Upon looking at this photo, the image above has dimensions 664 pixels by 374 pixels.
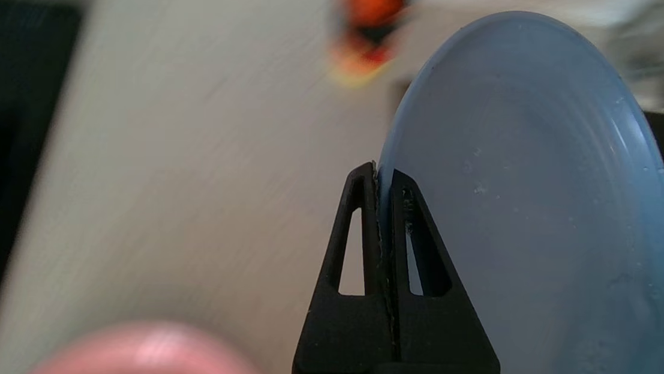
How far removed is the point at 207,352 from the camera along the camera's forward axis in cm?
28.8

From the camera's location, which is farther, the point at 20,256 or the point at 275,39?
the point at 275,39

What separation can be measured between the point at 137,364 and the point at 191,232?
10.1 centimetres

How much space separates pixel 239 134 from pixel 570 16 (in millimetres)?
380

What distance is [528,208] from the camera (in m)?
0.194

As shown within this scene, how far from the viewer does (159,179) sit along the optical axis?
0.326 meters

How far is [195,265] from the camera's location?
0.308 meters

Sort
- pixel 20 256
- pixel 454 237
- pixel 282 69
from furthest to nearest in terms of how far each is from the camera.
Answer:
pixel 282 69, pixel 20 256, pixel 454 237

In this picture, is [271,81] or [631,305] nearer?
[631,305]

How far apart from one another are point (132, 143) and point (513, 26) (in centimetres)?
29.6

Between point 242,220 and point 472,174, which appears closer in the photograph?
point 472,174

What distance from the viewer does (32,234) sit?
302mm

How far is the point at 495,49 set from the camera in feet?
0.585

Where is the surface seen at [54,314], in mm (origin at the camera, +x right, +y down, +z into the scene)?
(-201, 93, 286)

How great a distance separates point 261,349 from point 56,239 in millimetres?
178

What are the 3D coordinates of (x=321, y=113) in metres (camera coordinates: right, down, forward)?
(-0.010, -0.067, 0.363)

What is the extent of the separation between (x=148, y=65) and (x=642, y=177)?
14.78 inches

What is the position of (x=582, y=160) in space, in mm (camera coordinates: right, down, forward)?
(132, -14, 206)

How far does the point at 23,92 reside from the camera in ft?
1.103

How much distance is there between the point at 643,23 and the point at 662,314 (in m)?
0.333

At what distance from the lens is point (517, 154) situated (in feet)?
0.629

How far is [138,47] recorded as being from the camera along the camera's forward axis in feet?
1.181

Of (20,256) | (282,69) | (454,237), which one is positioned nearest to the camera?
(454,237)
